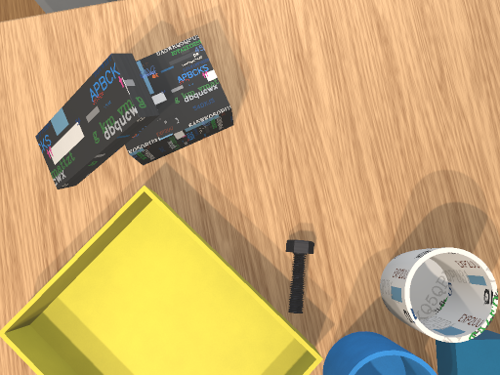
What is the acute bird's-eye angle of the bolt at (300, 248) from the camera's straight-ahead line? Approx. 5 degrees
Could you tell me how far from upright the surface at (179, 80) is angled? Approx. 90 degrees
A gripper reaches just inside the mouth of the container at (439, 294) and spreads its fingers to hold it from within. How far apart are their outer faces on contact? Approx. 0.054 m
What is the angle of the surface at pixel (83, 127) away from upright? Approx. 47 degrees
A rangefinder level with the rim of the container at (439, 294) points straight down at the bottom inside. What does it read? Approx. 0.072 m
